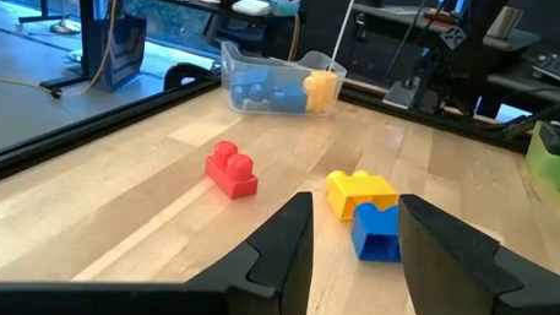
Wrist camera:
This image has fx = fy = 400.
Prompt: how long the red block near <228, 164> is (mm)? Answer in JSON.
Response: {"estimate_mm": 66}

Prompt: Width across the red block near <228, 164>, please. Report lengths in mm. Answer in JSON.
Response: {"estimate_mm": 46}

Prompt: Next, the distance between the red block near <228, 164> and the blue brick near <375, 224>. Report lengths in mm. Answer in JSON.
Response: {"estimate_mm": 164}

